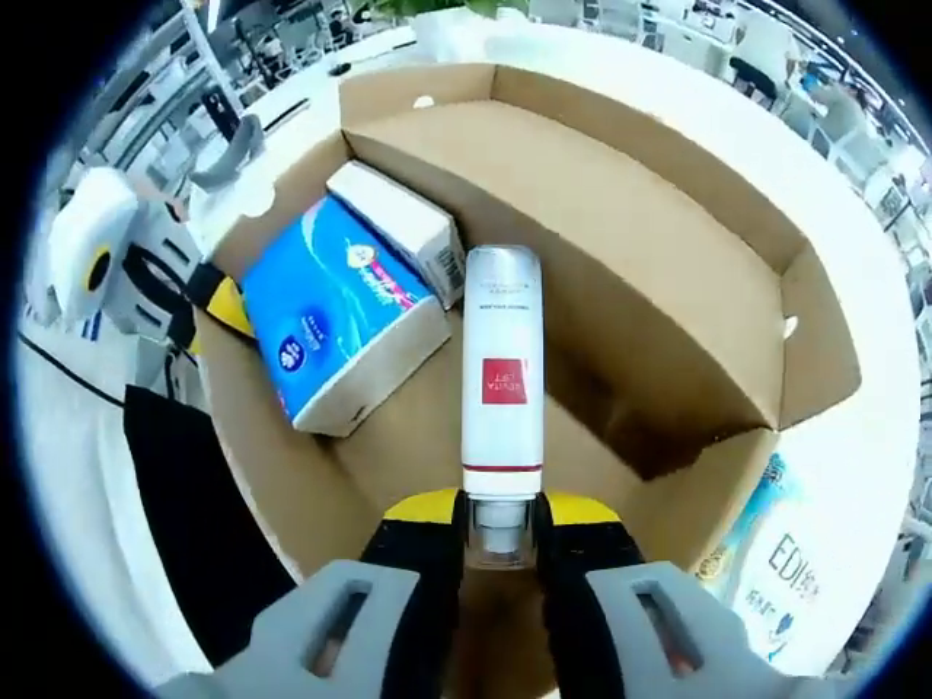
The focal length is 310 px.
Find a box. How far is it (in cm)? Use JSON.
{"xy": [344, 319], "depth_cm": 13.4}
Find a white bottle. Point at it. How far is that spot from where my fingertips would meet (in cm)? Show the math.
Where the fingertips would meet: at (516, 481), depth ≈ 12.8 cm
White bottle: at (503, 306), depth ≈ 10.9 cm
Ahead = object depth - fingertip depth = 10.9 - 12.8 = -1.9 cm
Right of the fingertips ≈ -0.7 cm
Down from the fingertips ≈ -7.3 cm
Straight-line distance = sqrt(ahead^2 + right^2 + down^2) = sqrt((-1.9)^2 + (-0.7)^2 + (-7.3)^2) = 7.6 cm
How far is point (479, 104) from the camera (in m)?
0.198
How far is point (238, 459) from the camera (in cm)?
9.0
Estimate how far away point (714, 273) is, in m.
0.114
